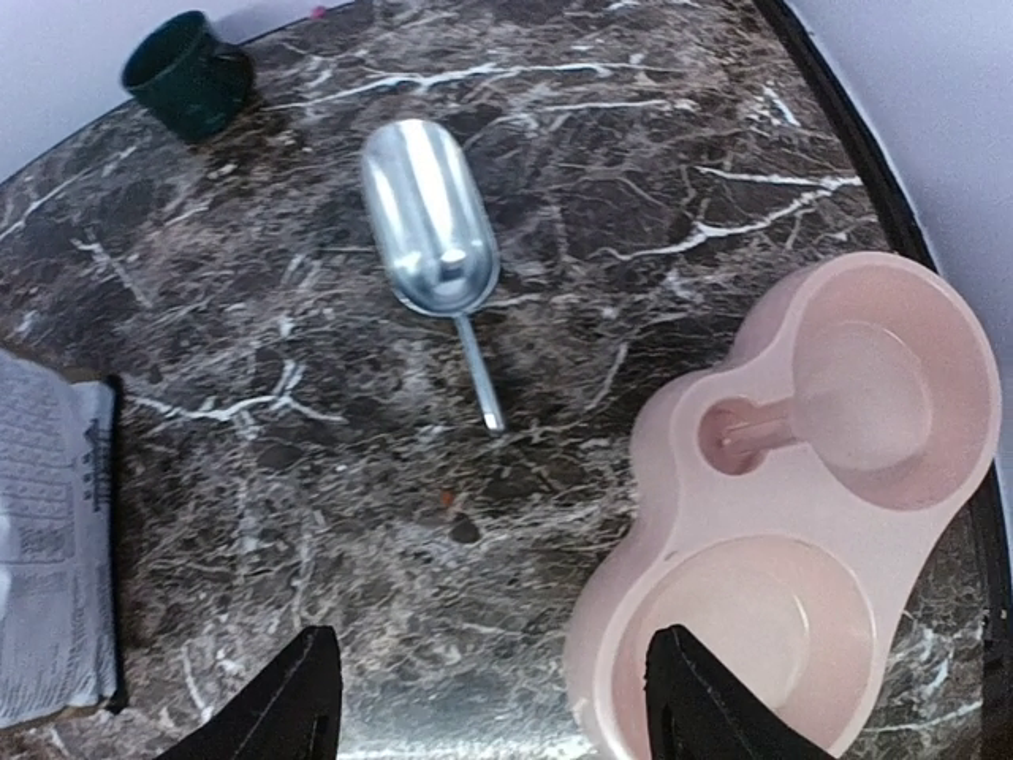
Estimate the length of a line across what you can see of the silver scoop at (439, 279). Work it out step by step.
Actual size ≈ 5.5 cm
Edge pixels: (397, 293), (497, 260)
Size in the image = √((497 − 397)² + (293 − 260)²) = 105 px
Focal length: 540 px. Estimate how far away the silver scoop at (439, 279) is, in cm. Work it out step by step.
Distance from the camera = focal length × actual size / size in the image = 540 × 5.5 / 105 = 28.3 cm
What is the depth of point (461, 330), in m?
0.279
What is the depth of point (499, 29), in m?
0.367
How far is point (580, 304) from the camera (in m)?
0.297
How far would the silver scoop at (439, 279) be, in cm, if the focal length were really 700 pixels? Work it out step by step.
Distance from the camera = focal length × actual size / size in the image = 700 × 5.5 / 105 = 36.7 cm
